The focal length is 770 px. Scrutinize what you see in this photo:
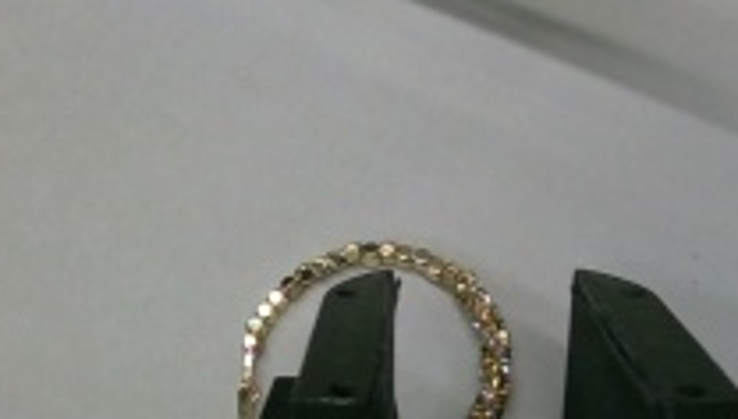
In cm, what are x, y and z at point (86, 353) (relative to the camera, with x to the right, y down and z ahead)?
(-4.8, 2.5, 13.3)

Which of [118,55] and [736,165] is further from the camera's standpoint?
[118,55]

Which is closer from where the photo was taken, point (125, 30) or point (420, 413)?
point (420, 413)

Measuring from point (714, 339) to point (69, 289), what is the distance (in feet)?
0.360

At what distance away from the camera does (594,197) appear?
131 mm

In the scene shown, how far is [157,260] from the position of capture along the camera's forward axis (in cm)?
14.0

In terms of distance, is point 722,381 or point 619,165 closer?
point 722,381

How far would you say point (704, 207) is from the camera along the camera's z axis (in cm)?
12.6

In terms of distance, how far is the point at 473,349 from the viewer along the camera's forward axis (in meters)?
0.120

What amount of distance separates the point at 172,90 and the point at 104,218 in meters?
0.030

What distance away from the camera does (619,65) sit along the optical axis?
5.68 inches

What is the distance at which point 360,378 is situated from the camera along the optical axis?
7.4 cm

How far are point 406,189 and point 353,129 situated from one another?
0.017m

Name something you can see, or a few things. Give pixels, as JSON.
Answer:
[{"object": "gold ring", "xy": [494, 360]}]

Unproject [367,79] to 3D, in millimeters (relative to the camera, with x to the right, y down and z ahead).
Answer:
(0, -25, 153)

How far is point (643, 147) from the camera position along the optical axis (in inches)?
5.29

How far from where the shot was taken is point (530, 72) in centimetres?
14.7

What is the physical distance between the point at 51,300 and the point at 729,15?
0.444 ft
